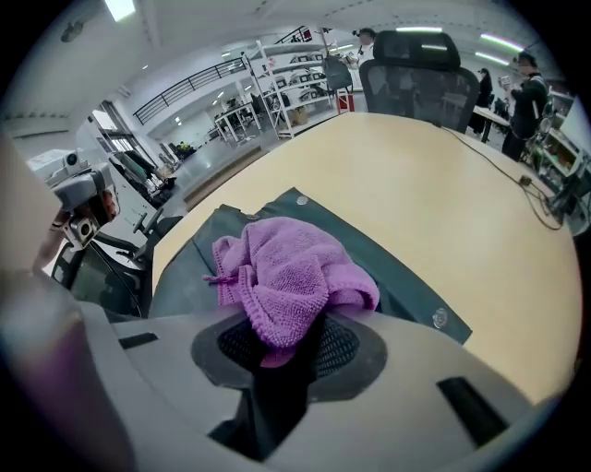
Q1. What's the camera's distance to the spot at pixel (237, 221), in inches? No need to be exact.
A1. 7in

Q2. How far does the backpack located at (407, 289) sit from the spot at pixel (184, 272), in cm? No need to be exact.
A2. 24cm

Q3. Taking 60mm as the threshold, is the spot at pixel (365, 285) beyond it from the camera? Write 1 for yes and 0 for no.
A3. 1

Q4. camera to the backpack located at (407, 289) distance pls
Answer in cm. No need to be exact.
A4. 11cm

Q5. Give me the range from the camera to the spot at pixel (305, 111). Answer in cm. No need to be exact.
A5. 243cm

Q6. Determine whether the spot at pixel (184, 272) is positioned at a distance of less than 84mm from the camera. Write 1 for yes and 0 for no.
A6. 0

